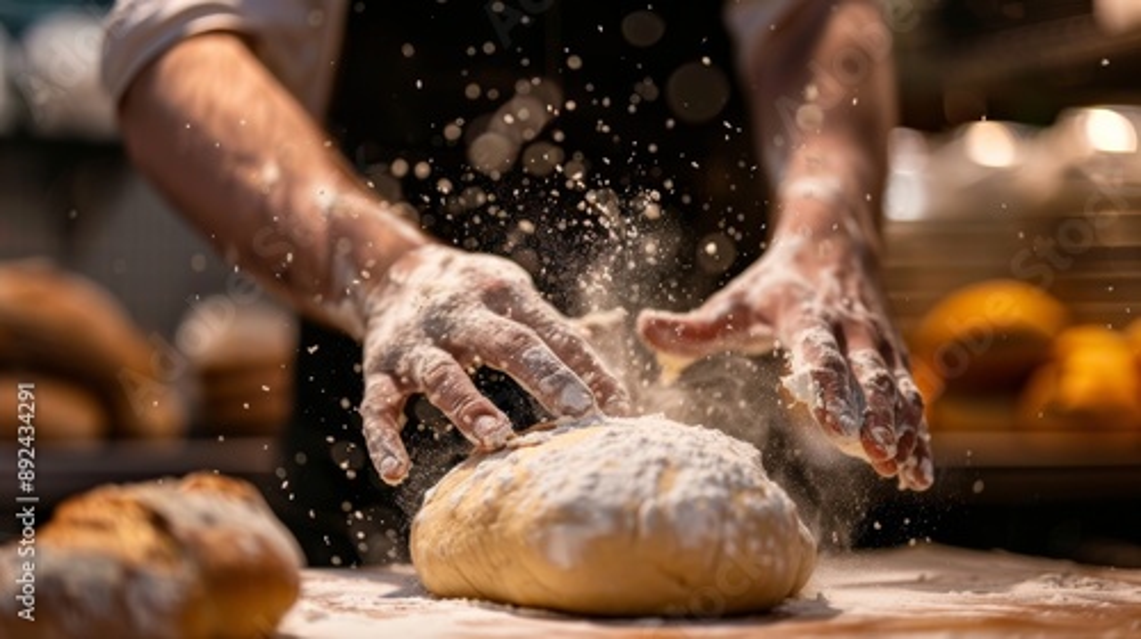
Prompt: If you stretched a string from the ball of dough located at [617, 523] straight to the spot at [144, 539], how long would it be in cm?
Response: 29

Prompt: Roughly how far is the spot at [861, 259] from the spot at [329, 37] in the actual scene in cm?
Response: 49

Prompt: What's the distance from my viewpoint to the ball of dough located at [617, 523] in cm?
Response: 127

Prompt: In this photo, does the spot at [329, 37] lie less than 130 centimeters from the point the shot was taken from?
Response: No

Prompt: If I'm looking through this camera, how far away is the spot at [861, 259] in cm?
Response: 162

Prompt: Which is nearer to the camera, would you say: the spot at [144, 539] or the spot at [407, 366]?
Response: spot at [144, 539]

